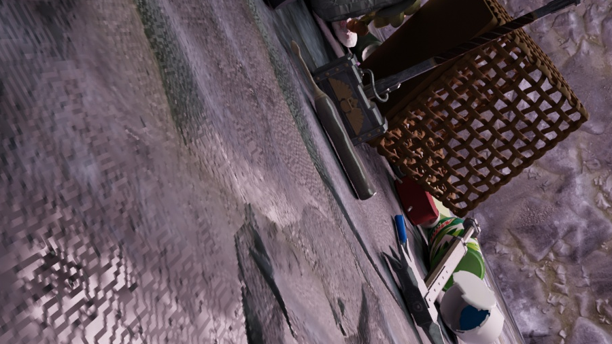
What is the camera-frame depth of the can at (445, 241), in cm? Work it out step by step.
Opposite edges: (445, 217), (445, 291)
True span parallel to the image plane ≈ 11.9 cm
Span in pixels = 291 - 217 = 74 px
Focal length ≈ 620 px
Depth = focal length · true span / span in pixels = 620 · 11.9 / 74 = 99.7 cm
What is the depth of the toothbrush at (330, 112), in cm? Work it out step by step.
Opposite edges: (291, 41), (369, 198)
True span parallel to the image plane ≈ 18.6 cm
Span in pixels = √((369 - 291)² + (198 - 41)²) = 175 px
Depth = focal length · true span / span in pixels = 620 · 18.6 / 175 = 65.9 cm
